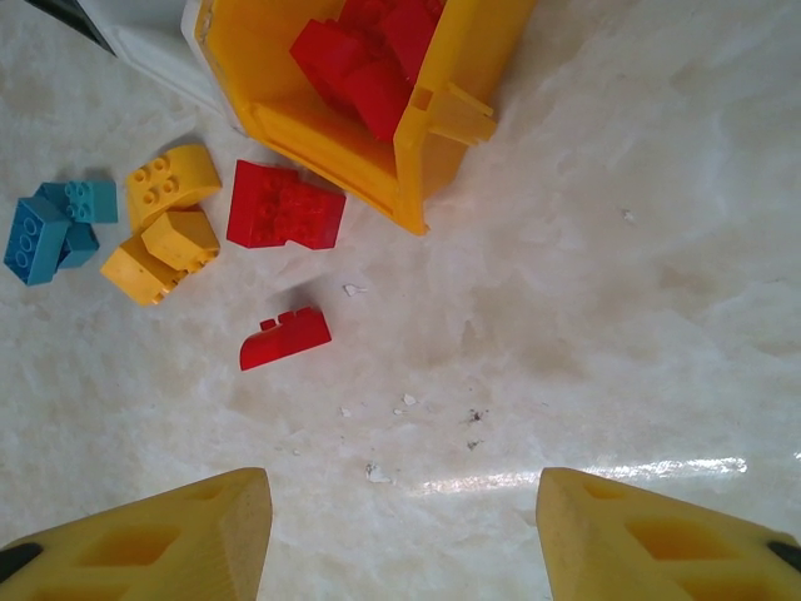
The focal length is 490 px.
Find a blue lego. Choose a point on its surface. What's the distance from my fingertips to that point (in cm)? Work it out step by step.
Where the fingertips would meet: at (404, 491), depth ≈ 9.3 cm
Blue lego: at (40, 226), depth ≈ 37.1 cm
Forward = object depth − fingertip depth = 37.1 − 9.3 = 27.8 cm
Right of the fingertips ≈ -27.5 cm
Down from the fingertips ≈ -9.6 cm
Straight-line distance = √(forward² + right² + down²) = √(27.8² + (-27.5)² + (-9.6)²) = 40.3 cm
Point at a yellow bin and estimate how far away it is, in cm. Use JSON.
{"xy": [245, 36], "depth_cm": 22.6}
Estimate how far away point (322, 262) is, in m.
0.301
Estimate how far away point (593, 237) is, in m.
0.225
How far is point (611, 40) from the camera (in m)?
0.209
